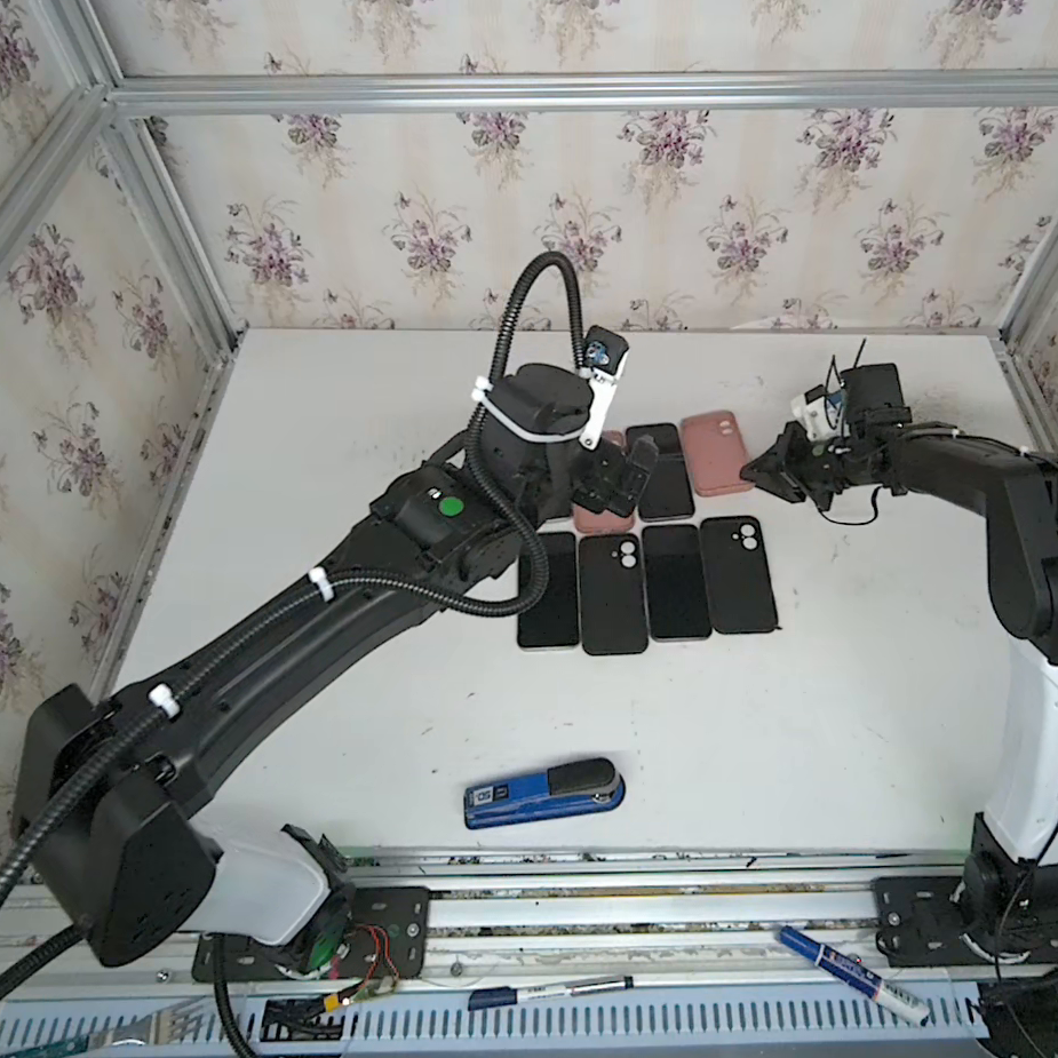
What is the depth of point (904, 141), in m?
1.08
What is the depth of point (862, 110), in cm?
105.5
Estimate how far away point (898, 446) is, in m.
0.79
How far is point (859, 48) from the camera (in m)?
0.99
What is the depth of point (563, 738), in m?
0.87
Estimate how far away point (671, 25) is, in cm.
97.9
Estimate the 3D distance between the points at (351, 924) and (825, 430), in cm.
79.0
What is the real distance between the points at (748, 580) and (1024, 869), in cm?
39.8
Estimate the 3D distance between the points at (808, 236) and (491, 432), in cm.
77.3
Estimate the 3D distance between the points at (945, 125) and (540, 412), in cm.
80.2
